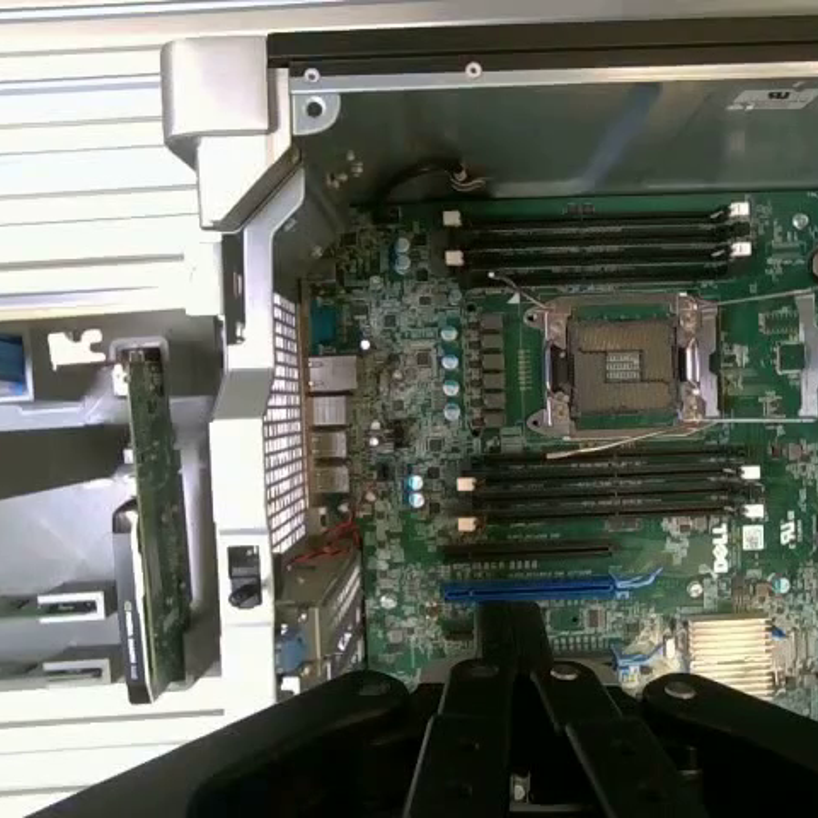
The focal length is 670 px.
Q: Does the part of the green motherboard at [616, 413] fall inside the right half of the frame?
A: Yes
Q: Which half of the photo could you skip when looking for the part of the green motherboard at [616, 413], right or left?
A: Left
